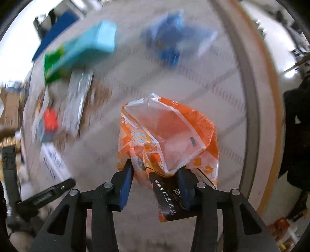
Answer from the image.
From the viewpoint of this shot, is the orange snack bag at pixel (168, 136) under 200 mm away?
yes
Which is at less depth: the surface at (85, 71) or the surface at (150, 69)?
the surface at (150, 69)
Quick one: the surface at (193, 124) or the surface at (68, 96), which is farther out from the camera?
the surface at (68, 96)
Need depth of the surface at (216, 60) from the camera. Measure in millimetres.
107 mm
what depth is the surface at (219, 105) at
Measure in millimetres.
112 mm
